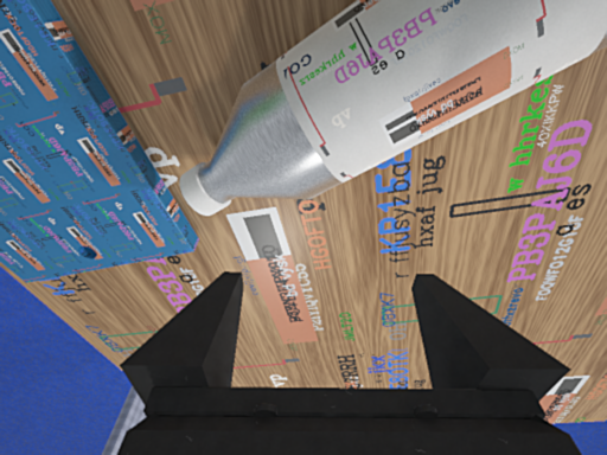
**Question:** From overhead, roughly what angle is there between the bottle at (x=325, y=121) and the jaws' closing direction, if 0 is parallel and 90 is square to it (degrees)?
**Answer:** Roughly 33 deg.

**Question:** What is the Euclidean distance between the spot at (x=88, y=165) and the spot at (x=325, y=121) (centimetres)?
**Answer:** Roughly 16.9cm.

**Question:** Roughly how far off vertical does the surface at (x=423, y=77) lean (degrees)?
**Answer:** Roughly 83 deg.

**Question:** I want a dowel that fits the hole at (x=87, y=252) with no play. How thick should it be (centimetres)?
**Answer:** Roughly 1.5cm.

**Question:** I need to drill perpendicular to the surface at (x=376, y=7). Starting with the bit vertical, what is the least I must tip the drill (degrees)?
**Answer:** Roughly 63 deg.

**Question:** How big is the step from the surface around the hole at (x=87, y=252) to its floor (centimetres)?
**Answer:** Roughly 0.6cm.

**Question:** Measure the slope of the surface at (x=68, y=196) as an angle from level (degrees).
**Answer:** Roughly 0 deg.

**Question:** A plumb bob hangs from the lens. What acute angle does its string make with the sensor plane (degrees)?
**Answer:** Roughly 51 deg.

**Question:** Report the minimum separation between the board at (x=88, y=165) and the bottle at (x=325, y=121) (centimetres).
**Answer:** Roughly 3.9cm.

